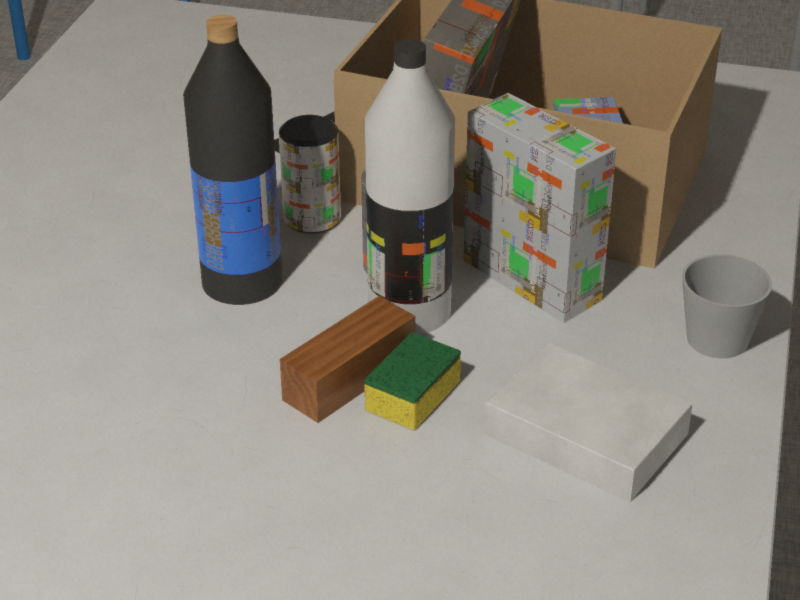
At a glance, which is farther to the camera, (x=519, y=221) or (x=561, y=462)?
(x=519, y=221)

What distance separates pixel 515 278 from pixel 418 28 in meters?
0.44

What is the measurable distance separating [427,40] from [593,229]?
28.6 centimetres

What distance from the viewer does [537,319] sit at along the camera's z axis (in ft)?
5.29

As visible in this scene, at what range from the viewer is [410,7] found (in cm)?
187.4

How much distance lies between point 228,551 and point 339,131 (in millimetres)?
576

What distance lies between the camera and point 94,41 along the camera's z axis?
2120 millimetres

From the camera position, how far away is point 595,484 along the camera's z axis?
4.621 ft

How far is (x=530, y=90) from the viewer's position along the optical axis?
75.30 inches

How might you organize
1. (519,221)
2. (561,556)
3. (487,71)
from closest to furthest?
(561,556)
(519,221)
(487,71)

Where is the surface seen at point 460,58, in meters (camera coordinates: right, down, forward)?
(0.066, -0.262, 1.659)

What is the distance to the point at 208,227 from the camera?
1583 mm

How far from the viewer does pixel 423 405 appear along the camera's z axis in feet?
4.82

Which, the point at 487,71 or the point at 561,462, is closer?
the point at 561,462

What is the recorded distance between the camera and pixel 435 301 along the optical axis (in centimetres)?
157.5

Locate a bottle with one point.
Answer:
(233, 170)

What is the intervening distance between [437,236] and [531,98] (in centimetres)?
45.3

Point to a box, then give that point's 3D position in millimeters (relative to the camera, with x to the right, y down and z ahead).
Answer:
(537,205), at (140, -96, 1559)

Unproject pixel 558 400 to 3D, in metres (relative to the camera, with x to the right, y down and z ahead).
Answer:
(0.150, 0.095, 1.446)
